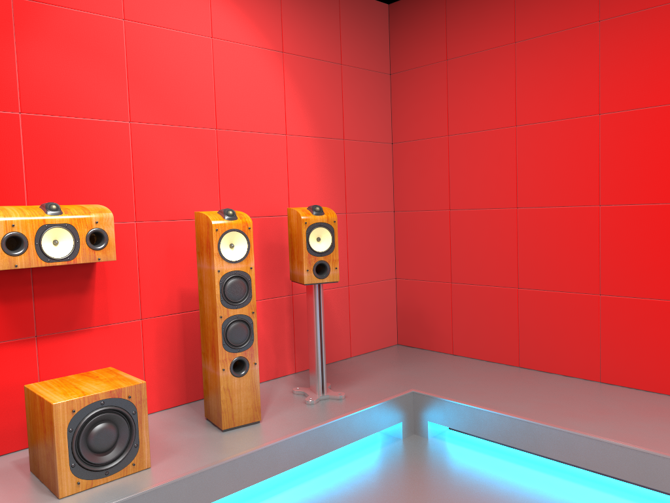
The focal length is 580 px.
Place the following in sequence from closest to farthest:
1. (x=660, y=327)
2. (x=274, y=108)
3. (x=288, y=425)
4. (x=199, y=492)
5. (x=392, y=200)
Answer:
(x=199, y=492), (x=288, y=425), (x=660, y=327), (x=274, y=108), (x=392, y=200)

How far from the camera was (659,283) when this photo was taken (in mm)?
3032

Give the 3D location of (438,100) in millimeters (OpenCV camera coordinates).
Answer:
(702, -1028, 3954)

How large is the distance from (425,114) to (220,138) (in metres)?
1.52

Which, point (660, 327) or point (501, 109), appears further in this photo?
point (501, 109)

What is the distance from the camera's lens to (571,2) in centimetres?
325

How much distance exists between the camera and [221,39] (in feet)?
10.7

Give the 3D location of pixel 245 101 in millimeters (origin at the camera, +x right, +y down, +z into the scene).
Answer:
(-523, -873, 3375)

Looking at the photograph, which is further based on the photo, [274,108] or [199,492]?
[274,108]

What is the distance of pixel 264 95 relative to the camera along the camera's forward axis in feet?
11.4

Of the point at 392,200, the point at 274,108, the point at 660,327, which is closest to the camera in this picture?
the point at 660,327

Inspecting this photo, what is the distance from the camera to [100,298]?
9.28ft

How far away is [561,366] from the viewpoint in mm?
3451

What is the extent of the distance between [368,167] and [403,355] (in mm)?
1338

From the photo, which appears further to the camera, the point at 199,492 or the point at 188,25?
the point at 188,25

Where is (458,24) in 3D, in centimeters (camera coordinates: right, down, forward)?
(81, -148, 379)

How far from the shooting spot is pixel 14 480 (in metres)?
2.30

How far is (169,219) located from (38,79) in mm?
886

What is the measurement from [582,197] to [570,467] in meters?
1.46

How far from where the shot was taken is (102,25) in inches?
110

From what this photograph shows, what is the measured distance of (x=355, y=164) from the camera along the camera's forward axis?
4.01 m

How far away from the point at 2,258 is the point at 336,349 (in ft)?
7.20

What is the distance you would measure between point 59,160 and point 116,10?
31.6 inches
